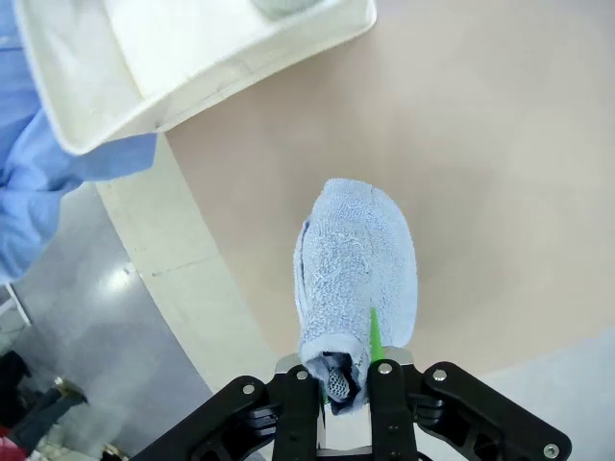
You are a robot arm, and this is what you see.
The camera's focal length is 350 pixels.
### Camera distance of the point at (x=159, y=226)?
The camera is 1.47 m from the point at (x=159, y=226).

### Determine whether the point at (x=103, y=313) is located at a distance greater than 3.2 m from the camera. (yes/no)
No

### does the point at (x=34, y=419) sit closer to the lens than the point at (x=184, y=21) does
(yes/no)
No

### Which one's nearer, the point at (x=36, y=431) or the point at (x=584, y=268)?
The point at (x=584, y=268), I think.

